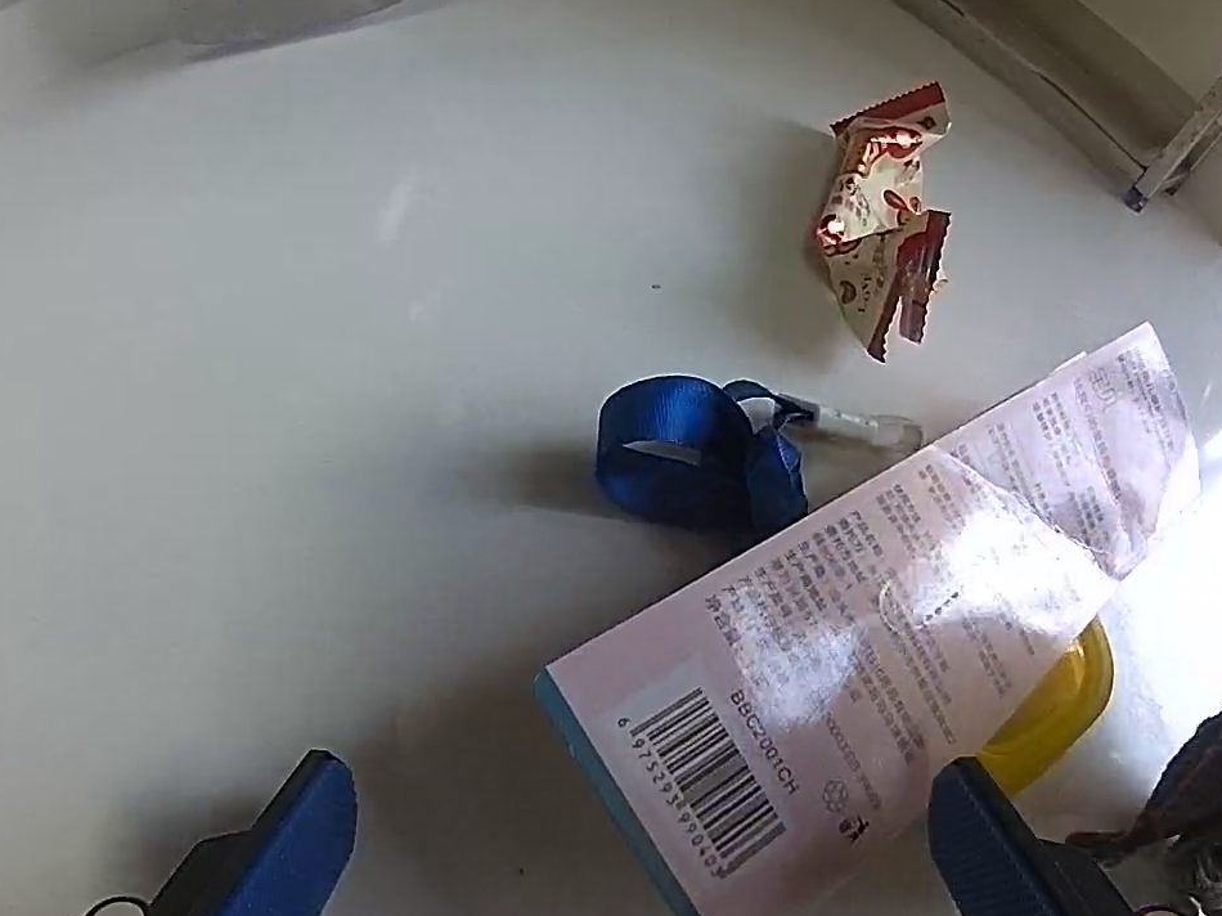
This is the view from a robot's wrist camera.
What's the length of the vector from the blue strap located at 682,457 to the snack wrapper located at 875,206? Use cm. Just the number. 12.8
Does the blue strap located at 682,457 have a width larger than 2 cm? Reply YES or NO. YES.
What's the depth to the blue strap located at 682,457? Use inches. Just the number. 6.2
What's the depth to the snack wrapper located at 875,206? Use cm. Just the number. 22.3
